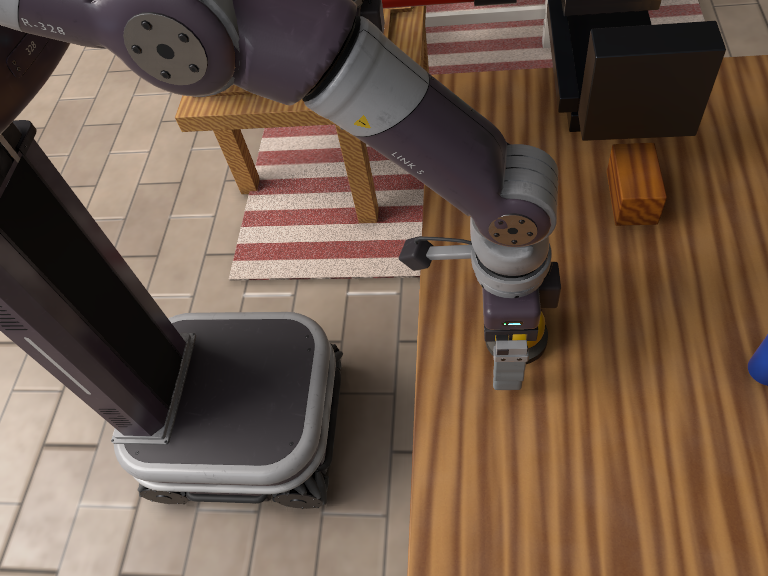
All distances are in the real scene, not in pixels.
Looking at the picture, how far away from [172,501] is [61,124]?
1.567 m

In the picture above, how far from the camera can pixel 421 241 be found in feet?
2.003

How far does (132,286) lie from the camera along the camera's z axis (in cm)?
127.3

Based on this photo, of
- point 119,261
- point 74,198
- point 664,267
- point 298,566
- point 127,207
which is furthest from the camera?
point 127,207

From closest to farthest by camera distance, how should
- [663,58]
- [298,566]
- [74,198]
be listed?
[663,58] → [74,198] → [298,566]

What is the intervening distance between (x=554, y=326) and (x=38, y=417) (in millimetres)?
1523

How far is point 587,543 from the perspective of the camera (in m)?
0.610

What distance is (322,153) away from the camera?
2154mm

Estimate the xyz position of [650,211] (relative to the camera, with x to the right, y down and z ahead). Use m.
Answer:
(0.313, -0.090, 0.780)

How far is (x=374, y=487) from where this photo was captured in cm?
153.5

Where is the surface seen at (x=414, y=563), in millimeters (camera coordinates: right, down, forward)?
(28, 257, 619)

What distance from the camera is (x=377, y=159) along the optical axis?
2.108 metres

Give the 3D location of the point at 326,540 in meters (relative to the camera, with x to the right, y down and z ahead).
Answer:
(-0.128, 0.563, 1.482)

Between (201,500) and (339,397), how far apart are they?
406 mm

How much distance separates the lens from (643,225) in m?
0.802

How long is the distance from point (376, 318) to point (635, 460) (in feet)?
3.869

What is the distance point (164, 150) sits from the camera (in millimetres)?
2279

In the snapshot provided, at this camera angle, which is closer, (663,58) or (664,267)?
(663,58)

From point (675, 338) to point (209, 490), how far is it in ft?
3.418

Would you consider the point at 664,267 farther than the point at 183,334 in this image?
No

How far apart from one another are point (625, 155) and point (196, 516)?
4.110 ft

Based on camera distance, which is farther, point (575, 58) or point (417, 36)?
point (417, 36)

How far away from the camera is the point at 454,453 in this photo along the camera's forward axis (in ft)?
2.208
